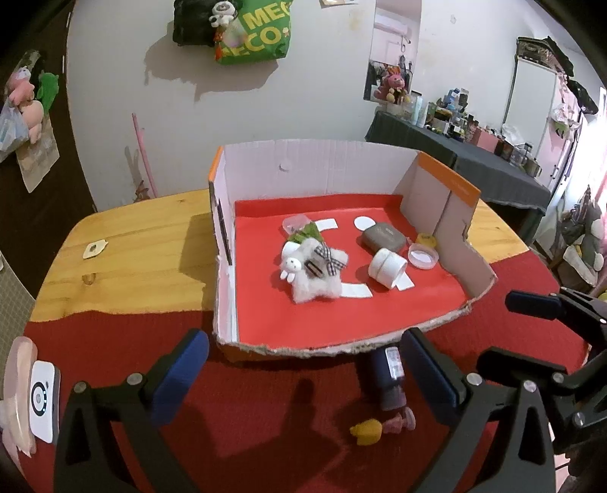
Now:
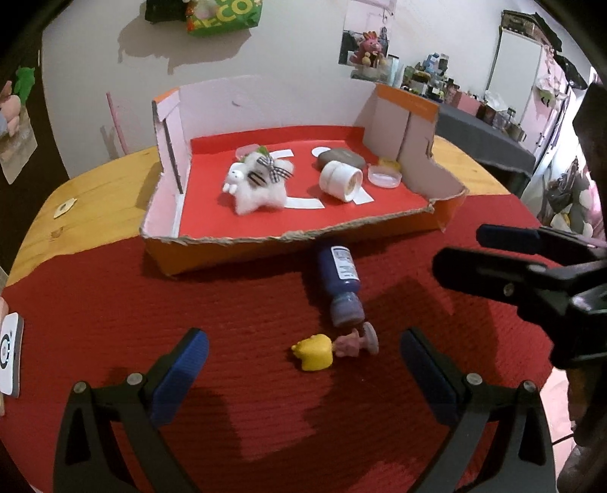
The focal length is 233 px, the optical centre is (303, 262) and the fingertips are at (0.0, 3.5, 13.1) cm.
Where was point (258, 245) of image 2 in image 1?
[329, 355]
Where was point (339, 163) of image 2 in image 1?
[388, 253]
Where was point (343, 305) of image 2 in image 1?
[391, 398]
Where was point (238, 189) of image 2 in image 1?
[296, 278]
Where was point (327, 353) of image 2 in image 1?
[379, 434]
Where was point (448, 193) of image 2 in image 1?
[481, 286]
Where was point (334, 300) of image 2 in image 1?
[384, 392]
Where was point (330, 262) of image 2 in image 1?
[384, 363]
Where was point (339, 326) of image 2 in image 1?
[386, 411]
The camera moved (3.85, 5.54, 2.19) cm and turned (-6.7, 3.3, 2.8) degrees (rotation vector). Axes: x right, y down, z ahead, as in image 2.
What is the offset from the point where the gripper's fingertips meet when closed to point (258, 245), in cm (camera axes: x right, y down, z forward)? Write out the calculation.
Same point in image 1: (329, 355)
Lens distortion: too large to triangulate
Depth by eye ~ 13.9 cm
Right of the camera = (x - centre x) * depth / focal length = (258 - 303) * 13.9 / 233 = -2.7 cm
Down from the camera = (y - centre y) * depth / focal length = (245 - 262) * 13.9 / 233 = -1.0 cm
Offset = (right, down, depth) - fingertips = (-2.7, -1.0, 13.9) - (0.0, 3.5, 13.1) = (-2.7, -4.5, 0.8) cm
Between the fingers? no
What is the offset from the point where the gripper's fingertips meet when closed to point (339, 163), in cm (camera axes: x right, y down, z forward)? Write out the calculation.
Same point in image 1: (388, 253)
Lens distortion: too large to triangulate
Depth by eye ~ 20.6 cm
Right of the camera ~ 3.4 cm
Down from the camera ~ -9.4 cm
Offset = (right, down, depth) - fingertips = (3.4, -9.4, 20.6) - (0.0, 3.5, 13.1) = (3.4, -12.9, 7.5) cm
Between the fingers? no
